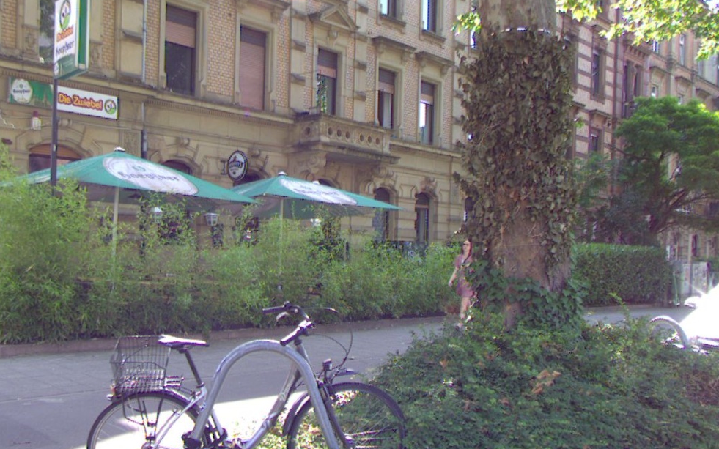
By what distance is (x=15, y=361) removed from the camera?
8118 millimetres

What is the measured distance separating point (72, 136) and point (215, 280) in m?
6.40

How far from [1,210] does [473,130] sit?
21.2 feet

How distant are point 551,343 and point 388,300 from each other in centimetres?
919

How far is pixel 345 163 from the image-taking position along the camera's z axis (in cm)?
2290

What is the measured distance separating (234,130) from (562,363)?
15.2m

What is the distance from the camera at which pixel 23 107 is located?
14.5 m

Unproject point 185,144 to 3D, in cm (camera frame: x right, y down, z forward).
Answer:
(-437, -196, 1799)

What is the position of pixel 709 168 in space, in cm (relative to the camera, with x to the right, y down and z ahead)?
(1086, -165, 2570)

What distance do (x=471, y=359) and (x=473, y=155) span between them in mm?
1743

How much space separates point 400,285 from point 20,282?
8.32 meters

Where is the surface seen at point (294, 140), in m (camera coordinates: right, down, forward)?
(-1.88, -2.31, 20.95)

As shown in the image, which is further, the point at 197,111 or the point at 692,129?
the point at 692,129

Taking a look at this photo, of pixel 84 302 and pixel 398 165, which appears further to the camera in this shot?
pixel 398 165

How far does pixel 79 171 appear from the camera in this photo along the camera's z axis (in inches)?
433

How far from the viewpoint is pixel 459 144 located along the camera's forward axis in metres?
6.42

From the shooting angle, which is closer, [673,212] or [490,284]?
[490,284]

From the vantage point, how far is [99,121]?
16.0 m

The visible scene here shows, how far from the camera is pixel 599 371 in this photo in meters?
5.42

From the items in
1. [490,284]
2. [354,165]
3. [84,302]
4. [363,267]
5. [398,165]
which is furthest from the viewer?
[398,165]

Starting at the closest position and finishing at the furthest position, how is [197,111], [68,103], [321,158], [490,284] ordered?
1. [490,284]
2. [68,103]
3. [197,111]
4. [321,158]

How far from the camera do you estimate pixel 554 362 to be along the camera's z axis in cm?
527

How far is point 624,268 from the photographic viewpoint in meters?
23.0
